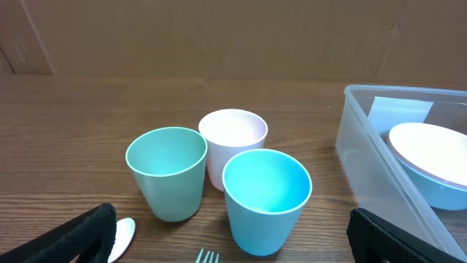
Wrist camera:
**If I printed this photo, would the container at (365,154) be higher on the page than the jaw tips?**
Yes.

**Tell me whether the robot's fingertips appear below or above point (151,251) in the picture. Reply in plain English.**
In the picture, the robot's fingertips are above point (151,251).

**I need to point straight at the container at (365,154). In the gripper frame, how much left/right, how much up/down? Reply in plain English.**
To center the container at (365,154) on the tool axis, the gripper moves 14.9 cm to the right and 6.8 cm down.

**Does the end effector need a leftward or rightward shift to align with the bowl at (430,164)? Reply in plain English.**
In the photo, the bowl at (430,164) is found to the right of the gripper.

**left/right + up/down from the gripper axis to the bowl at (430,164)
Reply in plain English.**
In the gripper's own frame, pointing the fingers straight at the bowl at (430,164) calls for a shift of 22.1 cm to the right and 7.6 cm down.

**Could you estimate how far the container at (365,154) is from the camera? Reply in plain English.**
The range from the camera to the container at (365,154) is 26.7 cm.

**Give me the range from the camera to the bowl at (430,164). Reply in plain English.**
The camera is separated from the bowl at (430,164) by 26.3 cm.

